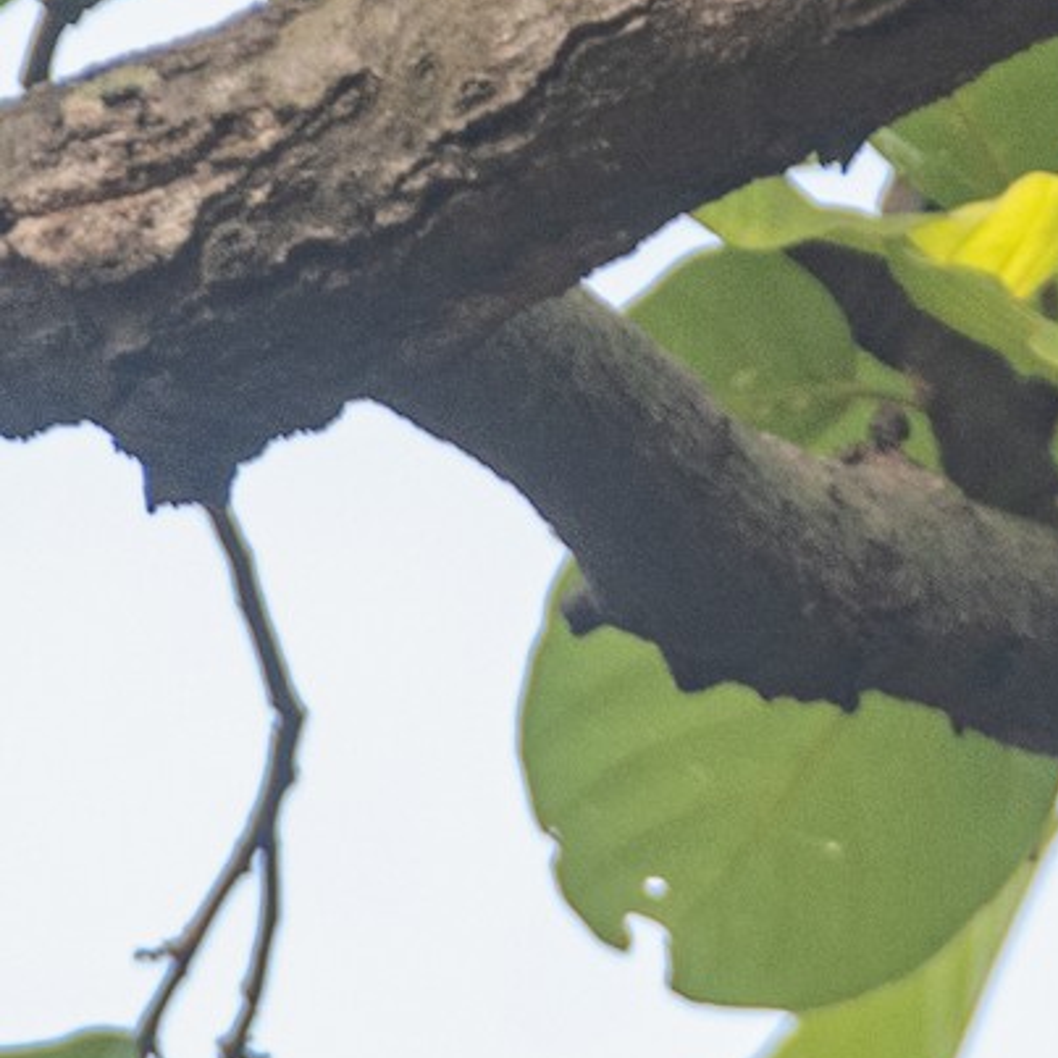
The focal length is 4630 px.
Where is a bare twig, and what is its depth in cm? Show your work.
Location: (250, 836)
Opposite edges: (219, 1056), (237, 521)
Size in the image = √((237 - 219)² + (1056 - 521)²) = 535 px
True size ≈ 7.4 cm
Distance = focal length · true size / size in the image = 4630 · 7.4 / 535 = 64.0 cm
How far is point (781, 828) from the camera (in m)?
0.66
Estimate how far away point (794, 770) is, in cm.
66.4
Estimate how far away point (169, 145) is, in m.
0.57
